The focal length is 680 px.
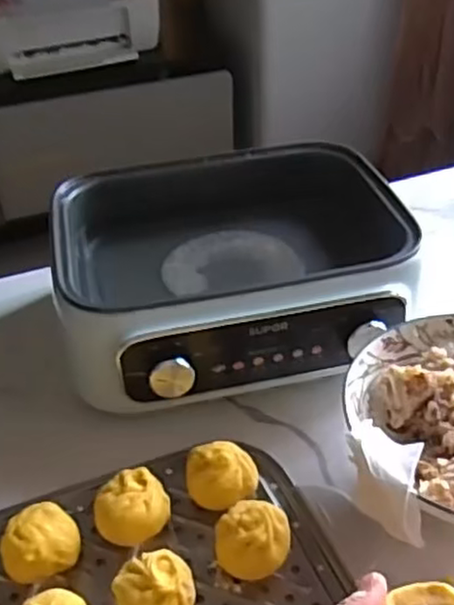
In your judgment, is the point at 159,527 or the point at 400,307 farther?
the point at 400,307

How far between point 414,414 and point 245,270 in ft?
0.772

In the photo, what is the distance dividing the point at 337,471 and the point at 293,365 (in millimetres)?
95

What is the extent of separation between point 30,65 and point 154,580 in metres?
1.291

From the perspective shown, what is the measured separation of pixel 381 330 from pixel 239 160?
0.267 meters

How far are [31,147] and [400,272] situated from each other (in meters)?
1.125

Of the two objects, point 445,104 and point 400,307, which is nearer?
point 400,307

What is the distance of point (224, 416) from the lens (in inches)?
23.98

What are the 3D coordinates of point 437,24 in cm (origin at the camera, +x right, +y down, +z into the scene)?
(44.3, -58.0, 148.3)

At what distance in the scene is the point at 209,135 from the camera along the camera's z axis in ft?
5.232

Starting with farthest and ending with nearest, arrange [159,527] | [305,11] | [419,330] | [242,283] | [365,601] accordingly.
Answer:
1. [305,11]
2. [242,283]
3. [419,330]
4. [159,527]
5. [365,601]

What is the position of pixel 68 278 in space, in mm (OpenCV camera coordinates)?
(-132, -19, 579)

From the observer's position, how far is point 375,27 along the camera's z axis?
1.542 m

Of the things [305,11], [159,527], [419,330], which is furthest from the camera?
[305,11]

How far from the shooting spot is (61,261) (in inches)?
23.29

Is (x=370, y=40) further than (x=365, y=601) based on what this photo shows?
Yes

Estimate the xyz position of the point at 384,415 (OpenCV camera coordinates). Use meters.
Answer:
(0.122, 0.088, 0.521)

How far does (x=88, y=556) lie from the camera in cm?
49.1

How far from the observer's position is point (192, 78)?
1539 mm

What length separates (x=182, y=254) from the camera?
2.297ft

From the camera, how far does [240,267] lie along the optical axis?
678 millimetres

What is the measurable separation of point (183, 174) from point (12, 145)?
89.1 centimetres

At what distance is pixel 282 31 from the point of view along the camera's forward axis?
4.860 feet
